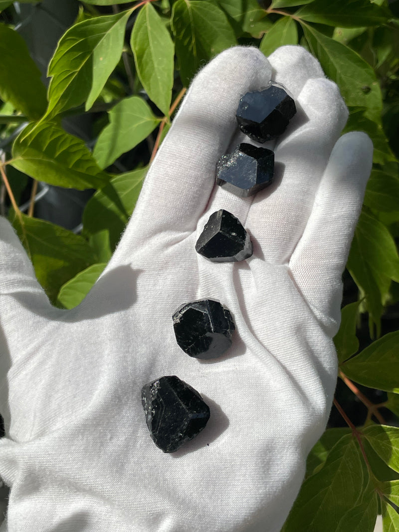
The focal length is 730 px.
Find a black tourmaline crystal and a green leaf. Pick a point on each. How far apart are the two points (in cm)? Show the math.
Black tourmaline crystal: at (173, 412), depth ≈ 29.1 cm
Green leaf: at (153, 57), depth ≈ 30.3 cm
Offset in the image plane ≈ 14.4 cm
Depth offset = 30.3 - 29.1 = 1.2 cm
Straight-line distance = √(offset in the image plane² + depth offset²) = √(14.4² + 1.2²) = 14.4 cm
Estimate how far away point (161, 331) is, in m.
0.311
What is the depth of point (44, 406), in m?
0.290
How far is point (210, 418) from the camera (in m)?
0.298
